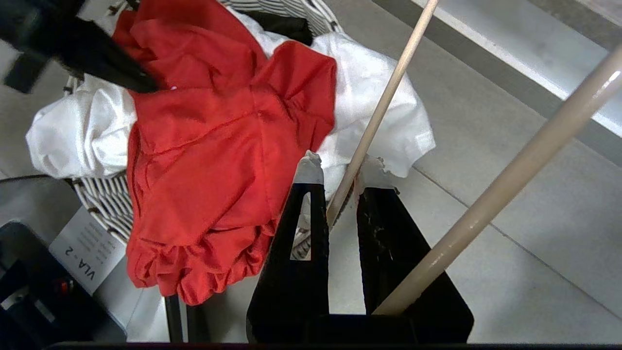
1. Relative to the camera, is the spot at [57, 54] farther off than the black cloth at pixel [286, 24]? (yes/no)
no
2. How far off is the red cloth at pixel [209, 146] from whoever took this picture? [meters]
around 0.268 meters
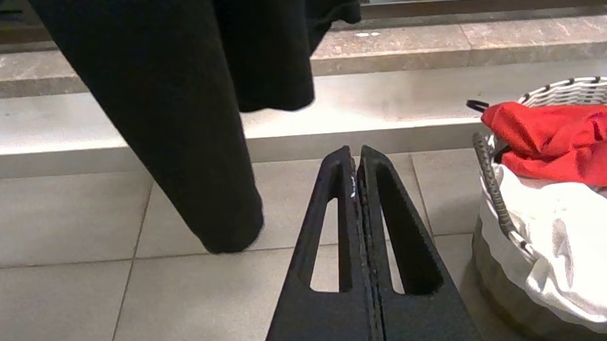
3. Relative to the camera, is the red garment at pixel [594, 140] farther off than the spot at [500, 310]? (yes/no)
no
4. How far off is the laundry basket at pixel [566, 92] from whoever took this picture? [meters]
around 0.652 meters
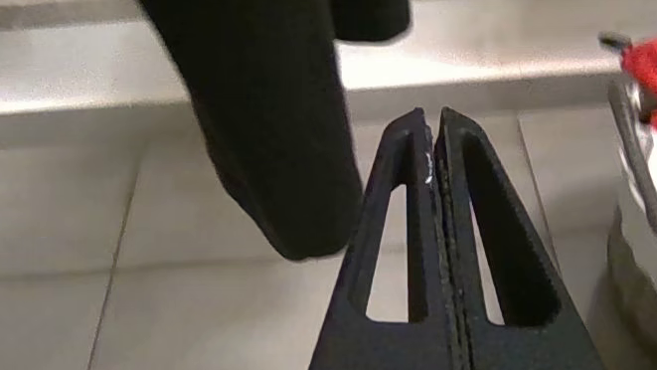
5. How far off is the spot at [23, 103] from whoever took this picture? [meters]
around 0.992 meters
